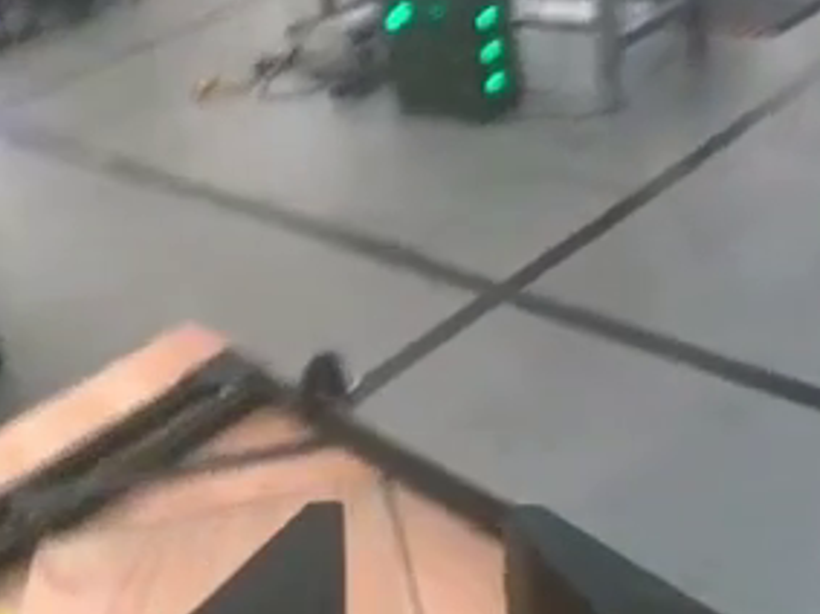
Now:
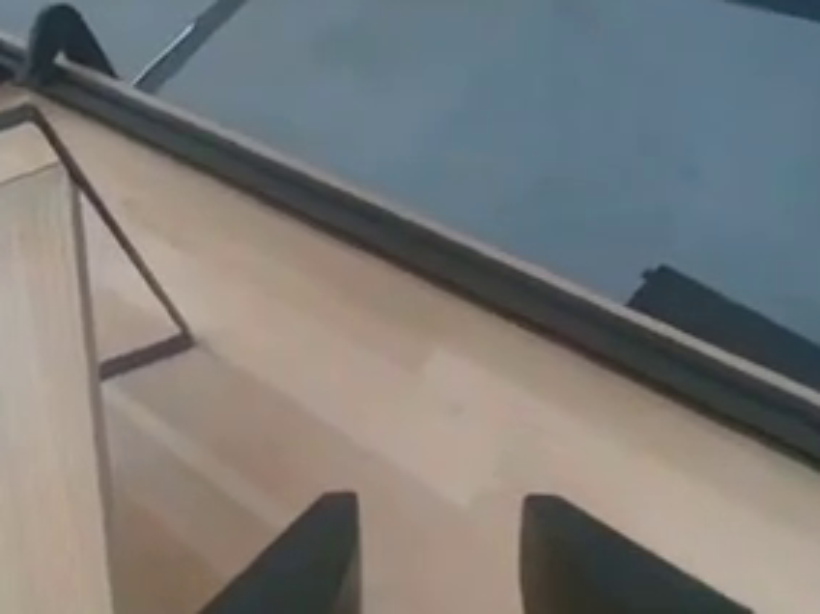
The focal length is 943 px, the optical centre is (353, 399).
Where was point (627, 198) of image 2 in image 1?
[769, 591]
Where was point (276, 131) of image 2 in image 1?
hidden
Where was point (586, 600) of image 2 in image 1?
on the gripper
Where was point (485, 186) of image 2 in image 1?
hidden
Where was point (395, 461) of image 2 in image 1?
out of view
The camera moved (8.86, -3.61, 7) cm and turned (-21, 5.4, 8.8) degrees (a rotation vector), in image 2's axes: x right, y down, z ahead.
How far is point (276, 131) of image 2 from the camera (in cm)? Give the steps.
In image 1: hidden, so can't triangulate
Estimated depth: about 184.5 cm
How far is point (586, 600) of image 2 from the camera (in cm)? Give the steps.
In image 1: it moves with the camera, so can't triangulate
Estimated depth: about 8.4 cm
